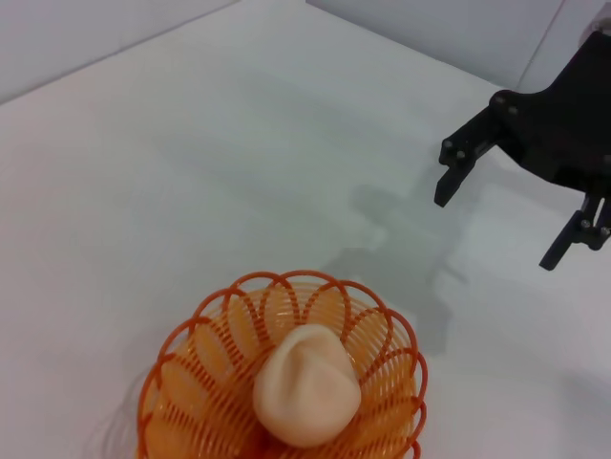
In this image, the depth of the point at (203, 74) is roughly 61 cm.
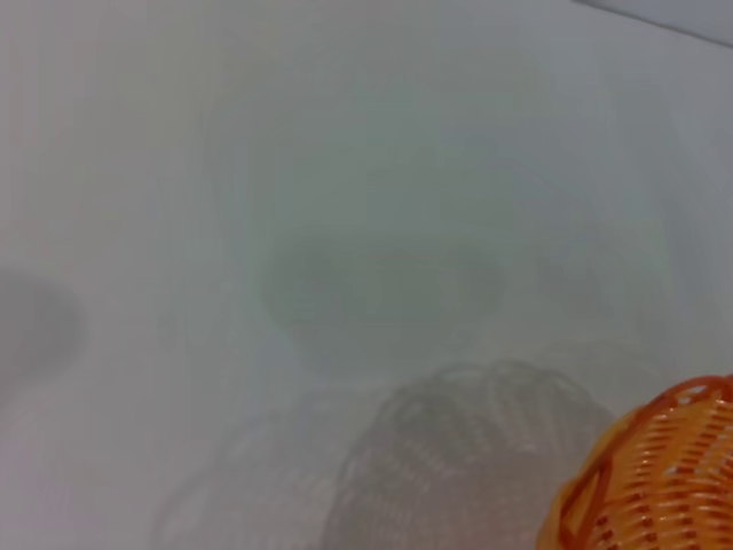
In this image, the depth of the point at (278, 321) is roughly 24 cm.
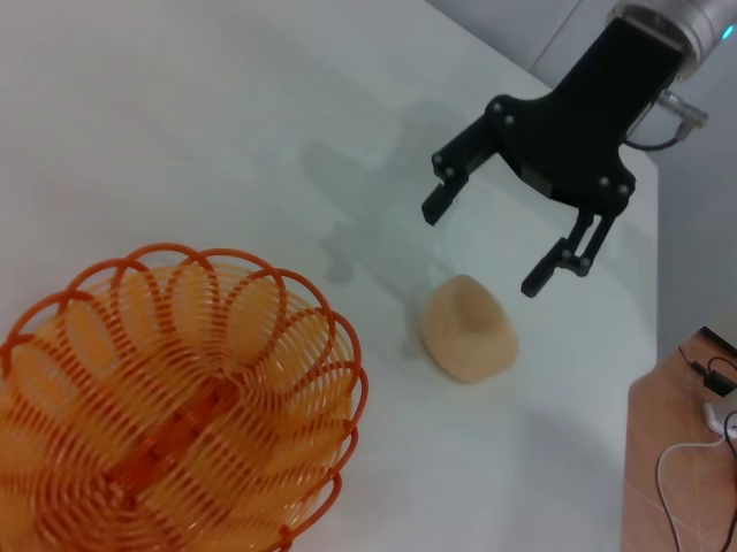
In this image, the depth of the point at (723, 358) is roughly 187 cm.
